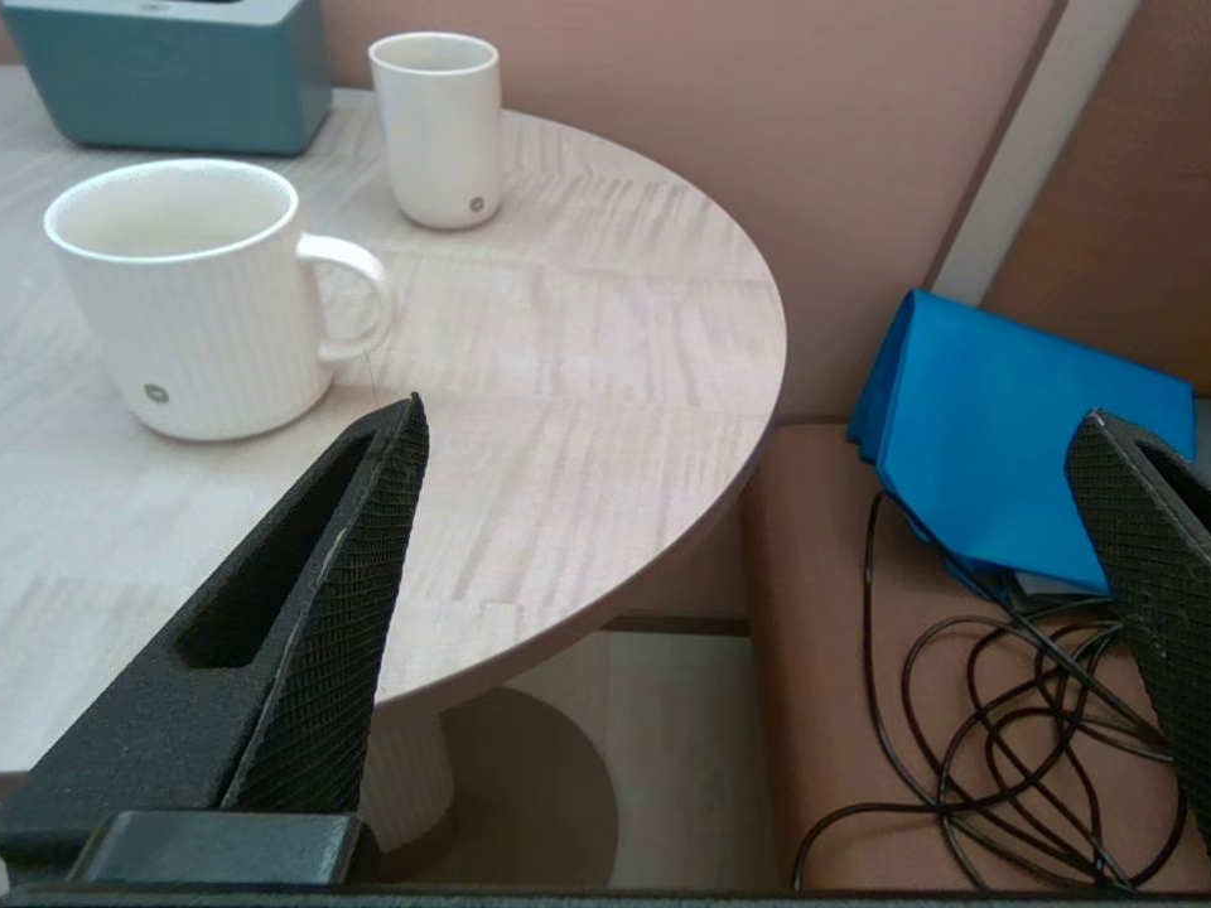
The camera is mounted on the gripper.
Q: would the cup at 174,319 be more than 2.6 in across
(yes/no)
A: yes
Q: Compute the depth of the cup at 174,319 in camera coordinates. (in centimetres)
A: 31.0 cm
